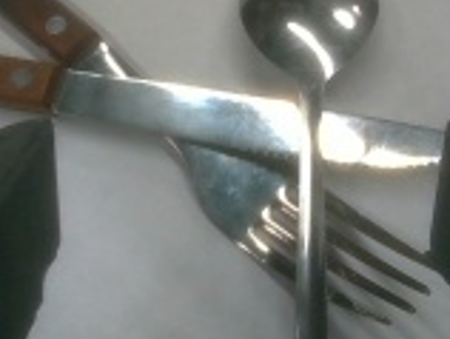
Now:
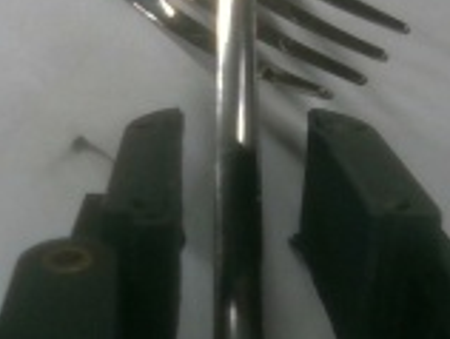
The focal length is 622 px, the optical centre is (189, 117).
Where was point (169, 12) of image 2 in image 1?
[259, 244]
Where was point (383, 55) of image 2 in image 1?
[426, 290]
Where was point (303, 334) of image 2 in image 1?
out of view
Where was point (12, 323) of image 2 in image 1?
on the gripper
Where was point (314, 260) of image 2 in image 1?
on the gripper
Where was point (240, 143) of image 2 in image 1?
out of view
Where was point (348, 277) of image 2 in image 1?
on the gripper
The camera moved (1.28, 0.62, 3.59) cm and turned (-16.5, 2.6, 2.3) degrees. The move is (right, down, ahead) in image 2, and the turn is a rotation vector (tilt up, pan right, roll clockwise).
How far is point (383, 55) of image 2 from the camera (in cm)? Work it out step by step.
In image 1: (426, 290)
Lens distortion: small
Corrected for the turn = (426, 290) rotated by (16.5, -2.6, -2.3) degrees = (390, 97)
Shift in y = 97 - 55 = 42 px
Pixels from centre = 97 - 117 = -20 px
Depth = (focal length * move down - pixels from centre * move ahead) / shift = (622 * 0.62 - (-20) * 3.59) / 42 = (385.64 - (-71.8)) / 42 = 457.44 / 42 = 10.9 cm
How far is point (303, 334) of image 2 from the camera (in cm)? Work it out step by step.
In image 1: out of view, so can't triangulate
Estimated depth ~ 11.1 cm
